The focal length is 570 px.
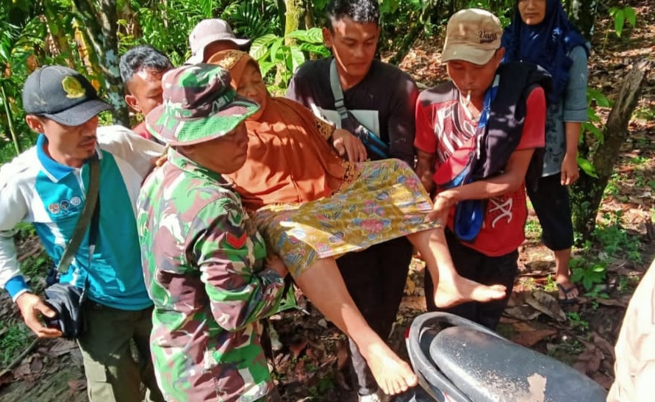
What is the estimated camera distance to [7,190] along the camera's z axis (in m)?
2.18

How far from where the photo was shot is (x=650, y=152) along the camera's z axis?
5.39 m

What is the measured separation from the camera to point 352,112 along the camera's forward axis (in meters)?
2.67

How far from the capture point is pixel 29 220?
226 cm

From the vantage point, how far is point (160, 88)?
2805mm

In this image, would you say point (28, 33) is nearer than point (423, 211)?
No

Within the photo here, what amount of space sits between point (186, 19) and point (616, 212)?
5868mm

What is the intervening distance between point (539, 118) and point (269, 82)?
363cm

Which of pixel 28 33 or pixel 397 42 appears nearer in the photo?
pixel 28 33

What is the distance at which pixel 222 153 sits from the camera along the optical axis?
185cm

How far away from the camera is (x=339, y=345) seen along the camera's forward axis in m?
3.45

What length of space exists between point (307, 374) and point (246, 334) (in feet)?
4.57

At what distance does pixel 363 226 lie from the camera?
90.8 inches

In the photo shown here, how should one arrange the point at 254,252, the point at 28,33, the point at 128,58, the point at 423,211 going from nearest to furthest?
1. the point at 254,252
2. the point at 423,211
3. the point at 128,58
4. the point at 28,33

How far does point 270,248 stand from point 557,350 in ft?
6.56

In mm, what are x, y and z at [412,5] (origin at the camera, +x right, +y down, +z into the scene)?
(1196, -2763, 7955)

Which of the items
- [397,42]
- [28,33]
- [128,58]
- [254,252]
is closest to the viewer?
[254,252]

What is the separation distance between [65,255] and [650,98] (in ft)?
20.9

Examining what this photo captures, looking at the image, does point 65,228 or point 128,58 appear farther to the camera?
point 128,58

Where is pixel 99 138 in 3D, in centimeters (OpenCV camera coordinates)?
(-93, -26, 238)

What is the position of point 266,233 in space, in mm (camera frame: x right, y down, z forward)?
(-233, 124, 2209)

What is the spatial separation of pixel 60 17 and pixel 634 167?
16.9 ft

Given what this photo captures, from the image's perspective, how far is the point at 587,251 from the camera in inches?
156
